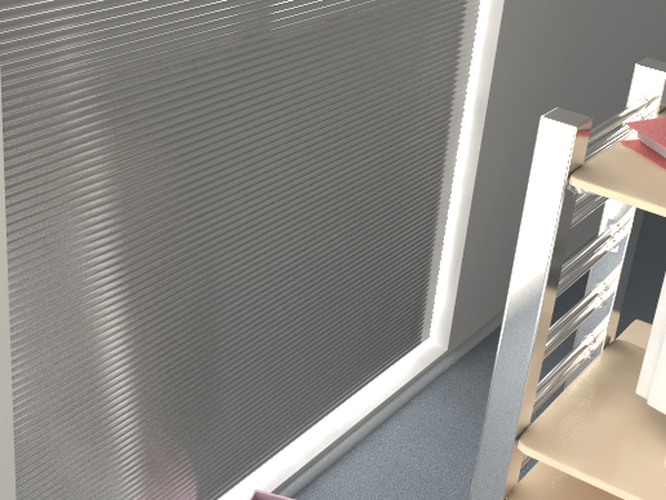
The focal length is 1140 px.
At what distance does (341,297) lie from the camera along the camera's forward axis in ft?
11.5

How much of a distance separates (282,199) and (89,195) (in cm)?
73

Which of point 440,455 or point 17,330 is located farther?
point 440,455

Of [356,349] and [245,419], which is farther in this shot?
[356,349]

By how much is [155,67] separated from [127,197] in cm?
29

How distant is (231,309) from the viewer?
3.01 metres

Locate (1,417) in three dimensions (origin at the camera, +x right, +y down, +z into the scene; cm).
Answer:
(-66, 33, 231)

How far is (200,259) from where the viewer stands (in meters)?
2.81

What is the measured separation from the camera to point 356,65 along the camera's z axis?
123 inches

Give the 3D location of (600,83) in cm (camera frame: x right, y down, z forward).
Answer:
(110, -68, 464)

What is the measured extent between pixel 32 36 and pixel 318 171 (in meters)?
1.14

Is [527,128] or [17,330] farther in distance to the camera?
[527,128]

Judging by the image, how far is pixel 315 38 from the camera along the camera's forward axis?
2.91 metres

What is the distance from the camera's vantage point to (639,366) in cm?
260

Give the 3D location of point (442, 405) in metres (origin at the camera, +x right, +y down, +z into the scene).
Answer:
(0.38, 0.54, 3.97)

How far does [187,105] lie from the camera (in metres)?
2.58

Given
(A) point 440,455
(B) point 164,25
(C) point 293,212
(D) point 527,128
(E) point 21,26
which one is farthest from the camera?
(D) point 527,128

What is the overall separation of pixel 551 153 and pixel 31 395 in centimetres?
122

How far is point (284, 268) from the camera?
10.4 feet

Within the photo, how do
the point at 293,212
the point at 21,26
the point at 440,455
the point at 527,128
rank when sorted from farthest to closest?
the point at 527,128 > the point at 440,455 > the point at 293,212 > the point at 21,26

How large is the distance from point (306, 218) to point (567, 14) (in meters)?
1.50

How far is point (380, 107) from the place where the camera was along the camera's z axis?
3.31m

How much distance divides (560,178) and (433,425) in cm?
195
